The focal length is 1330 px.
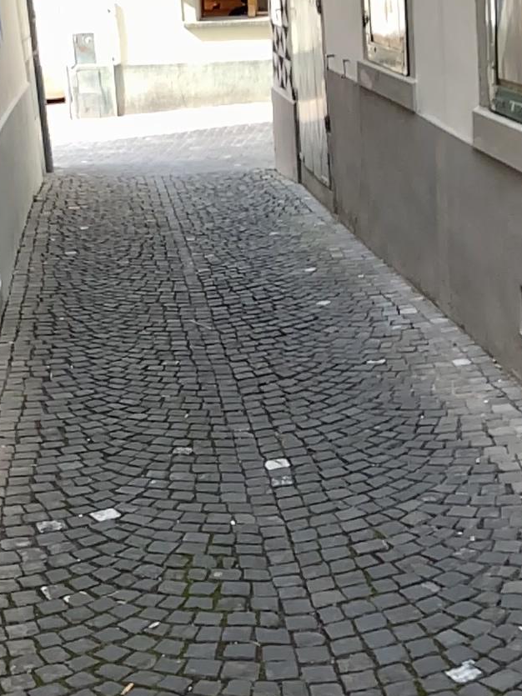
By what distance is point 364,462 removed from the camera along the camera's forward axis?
444cm

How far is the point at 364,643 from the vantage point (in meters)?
3.27

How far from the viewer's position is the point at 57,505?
416 cm

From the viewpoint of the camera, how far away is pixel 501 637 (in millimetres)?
3222

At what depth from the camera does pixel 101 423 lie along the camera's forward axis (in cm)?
488

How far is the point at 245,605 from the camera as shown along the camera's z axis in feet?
11.5

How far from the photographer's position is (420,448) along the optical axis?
4512 mm
